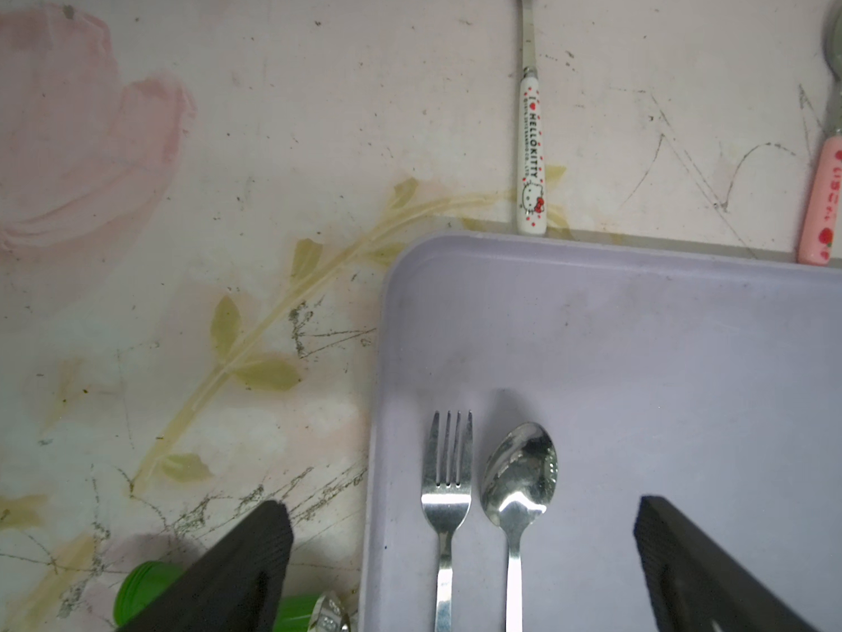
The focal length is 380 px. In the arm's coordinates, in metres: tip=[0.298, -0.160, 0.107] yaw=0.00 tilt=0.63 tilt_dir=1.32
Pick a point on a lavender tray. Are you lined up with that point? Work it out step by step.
Lavender tray: at (746, 415)
Going straight down, the gripper lands at: (433, 448)
Error right in the image ≈ 0.178 m
Error up in the image ≈ 0.009 m
Image right, in the arm's axes = (cos(yaw), sin(yaw)) = (cos(0.00), sin(0.00)) = (1.000, 0.000)
Image up, in the arm's axes = (-sin(yaw), cos(yaw)) = (0.000, 1.000)
Move = error right × image right + error up × image up = 0.178 × (1.000, 0.000) + 0.009 × (0.000, 1.000) = (0.178, 0.009) m
Goal = tip + move = (0.298, -0.160) + (0.178, 0.009) = (0.476, -0.151) m
Length of the move = √(0.178² + 0.009²) = 0.178 m
Lined up (within 0.02 m)? 0.178 ≥ 0.02, so no
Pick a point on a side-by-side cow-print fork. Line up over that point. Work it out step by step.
Side-by-side cow-print fork: at (448, 492)
Going straight down, the gripper lands at: (433, 448)
Error right in the image ≈ 0.008 m
Error up in the image ≈ -0.019 m
Image right, in the arm's axes = (cos(yaw), sin(yaw)) = (cos(0.00), sin(0.00)) = (1.000, 0.000)
Image up, in the arm's axes = (-sin(yaw), cos(yaw)) = (0.000, 1.000)
Move = error right × image right + error up × image up = 0.008 × (1.000, 0.000) + (-0.019) × (0.000, 1.000) = (0.008, -0.019) m
Goal = tip + move = (0.298, -0.160) + (0.008, -0.019) = (0.306, -0.179) m
Length of the move = √(0.008² + (-0.019)²) = 0.021 m
Already lined up (within 0.02 m)? 0.021 ≥ 0.02, so no
